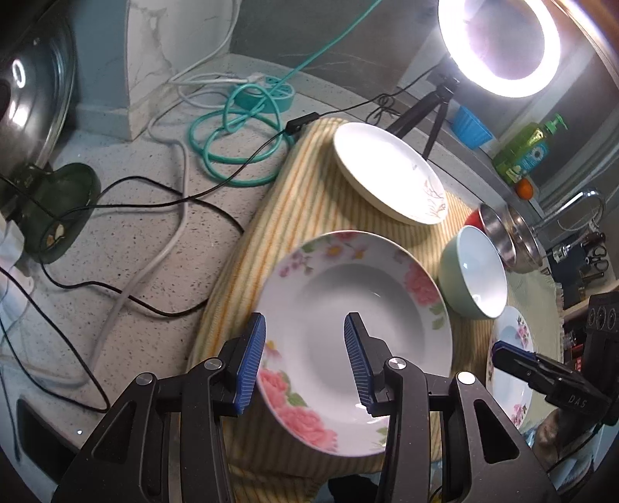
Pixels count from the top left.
In this picture, how far from the camera is the surface at x=270, y=292?
Answer: 15cm
Give the pixel coordinates of a rose plate.
Answer: x=348, y=286
Could you estimate how far the surface at x=462, y=242 is from the camera?
Answer: 23cm
